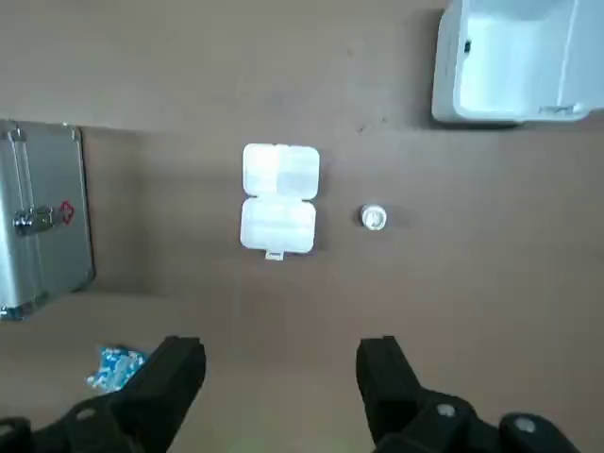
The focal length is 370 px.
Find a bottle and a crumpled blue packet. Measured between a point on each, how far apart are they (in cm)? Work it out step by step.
Bottle: pixel (374, 217), depth ≈ 50.7 cm
Crumpled blue packet: pixel (113, 366), depth ≈ 61.2 cm
Gap in the image plane ≈ 48.7 cm
Depth gap = 61.2 - 50.7 = 10.5 cm
Distance = √(gap in the image plane² + depth gap²) = √(48.7² + 10.5²) = 49.8 cm
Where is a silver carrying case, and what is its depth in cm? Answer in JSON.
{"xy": [42, 217], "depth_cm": 47.1}
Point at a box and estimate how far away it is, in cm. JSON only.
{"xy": [278, 198], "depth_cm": 53.9}
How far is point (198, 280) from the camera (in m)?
0.594
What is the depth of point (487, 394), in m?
0.597
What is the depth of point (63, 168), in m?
0.516
